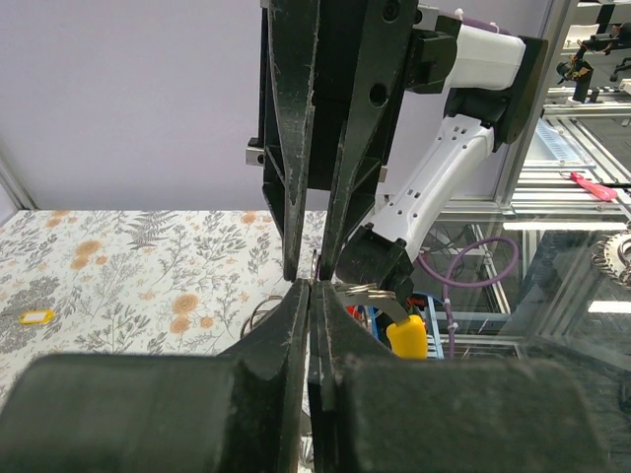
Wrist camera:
Find the real distance, not the image one, between the spot at [130, 325] and the spot at [495, 244].
=> 23.8 inches
How much farther than the spot at [35, 116] is the spot at [569, 119] from the camera?
=> 11.2 inches
camera to the spot at [130, 325] distance pls
=> 22.2 inches
What's the camera depth reading for the spot at [121, 17]?
=> 24.0 inches
How far do you reckon the spot at [147, 244] is from the spot at [569, 119]?
=> 42.9 inches
As seen in the photo, which lies farther from the camera: the spot at [230, 171] or the spot at [495, 244]?
=> the spot at [230, 171]
Quick sanity check: the spot at [147, 244] more than 70 inches out from the camera?
=> no
